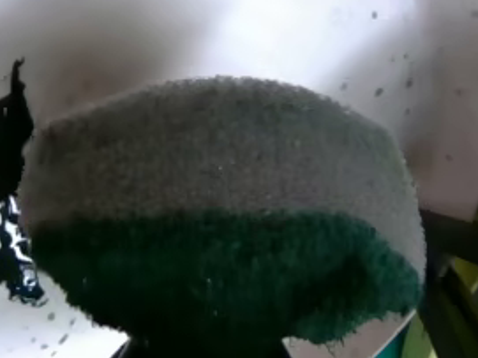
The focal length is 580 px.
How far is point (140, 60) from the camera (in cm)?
13.9
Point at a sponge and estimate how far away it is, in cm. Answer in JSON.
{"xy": [223, 217], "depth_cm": 6.2}
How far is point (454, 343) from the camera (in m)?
0.16
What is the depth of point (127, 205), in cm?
6.3
